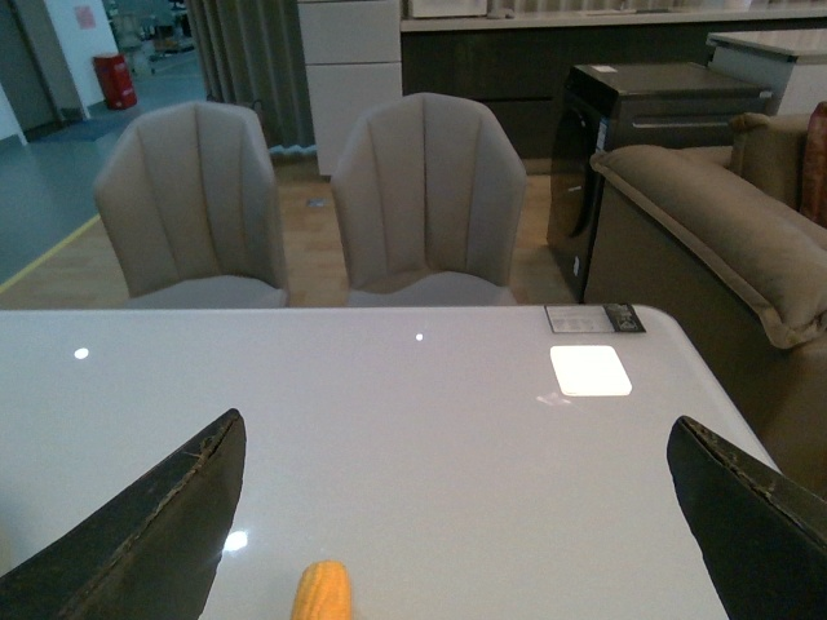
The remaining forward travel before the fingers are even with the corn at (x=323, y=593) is 14.8 centimeters.
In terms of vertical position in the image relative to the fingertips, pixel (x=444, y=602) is further down.
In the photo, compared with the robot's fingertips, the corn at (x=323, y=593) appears lower.
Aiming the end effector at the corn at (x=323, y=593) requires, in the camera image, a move down.
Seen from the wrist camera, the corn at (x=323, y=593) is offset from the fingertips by 7.5 centimeters to the left.
